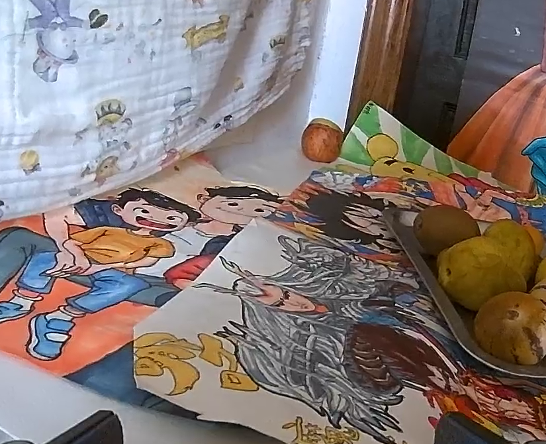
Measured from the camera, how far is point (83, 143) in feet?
1.101

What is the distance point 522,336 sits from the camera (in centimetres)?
26.2

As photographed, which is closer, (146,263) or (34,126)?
(34,126)

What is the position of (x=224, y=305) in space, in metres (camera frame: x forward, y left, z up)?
(0.293, 0.029, -0.050)

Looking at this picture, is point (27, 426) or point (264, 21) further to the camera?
point (264, 21)

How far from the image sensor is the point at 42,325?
239mm

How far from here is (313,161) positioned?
0.749 metres

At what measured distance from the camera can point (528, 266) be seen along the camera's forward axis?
38.3 cm

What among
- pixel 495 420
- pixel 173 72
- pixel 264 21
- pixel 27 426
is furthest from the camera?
pixel 264 21

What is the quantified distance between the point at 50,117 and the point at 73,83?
31 millimetres

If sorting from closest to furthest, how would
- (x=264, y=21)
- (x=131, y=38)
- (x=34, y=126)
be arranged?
(x=34, y=126) < (x=131, y=38) < (x=264, y=21)

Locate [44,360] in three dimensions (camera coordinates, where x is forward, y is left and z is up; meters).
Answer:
(0.215, 0.113, -0.065)

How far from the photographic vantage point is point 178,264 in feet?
1.130

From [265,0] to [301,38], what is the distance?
0.119 metres

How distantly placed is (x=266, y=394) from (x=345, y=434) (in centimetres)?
3.9

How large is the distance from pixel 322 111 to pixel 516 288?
1.959ft

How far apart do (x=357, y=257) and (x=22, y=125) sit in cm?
27.9

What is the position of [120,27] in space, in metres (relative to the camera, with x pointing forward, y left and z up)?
(0.338, 0.113, 0.149)

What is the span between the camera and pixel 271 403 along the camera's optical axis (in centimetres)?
19.5

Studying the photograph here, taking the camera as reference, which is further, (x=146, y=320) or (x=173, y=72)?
(x=173, y=72)

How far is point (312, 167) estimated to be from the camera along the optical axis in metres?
0.711

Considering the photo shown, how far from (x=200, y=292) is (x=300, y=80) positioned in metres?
0.573

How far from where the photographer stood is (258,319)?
0.280 meters
